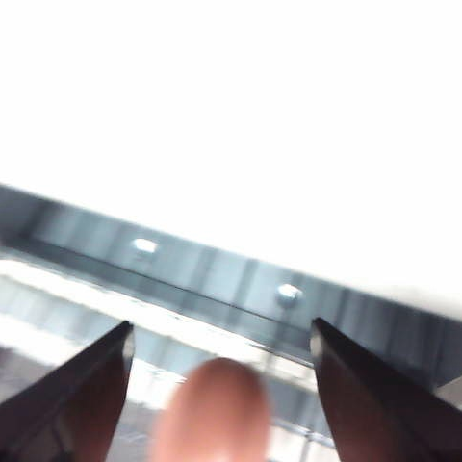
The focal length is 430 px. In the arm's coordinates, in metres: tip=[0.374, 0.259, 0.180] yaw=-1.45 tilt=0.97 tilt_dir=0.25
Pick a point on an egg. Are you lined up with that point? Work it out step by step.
Egg: at (214, 415)
Where the gripper would land if lowered vertically: (224, 333)
Offset right in the image ≈ -0.012 m
Offset up in the image ≈ -0.013 m
Image right, in the arm's axes = (cos(yaw), sin(yaw)) = (cos(-1.45), sin(-1.45)) = (0.121, -0.993)
Image up, in the arm's axes = (-sin(yaw), cos(yaw)) = (0.993, 0.121)
Move = offset right * image right + offset up * image up = -0.012 * (0.121, -0.993) + (-0.013) * (0.993, 0.121) = (-0.014, 0.010) m
Goal = tip + move = (0.374, 0.259) + (-0.014, 0.010) = (0.360, 0.269) m
Length of the move = sqrt((-0.014)^2 + 0.010^2) = 0.017 m
Lined up (within 0.02 m)? 0.017 < 0.02, so yes
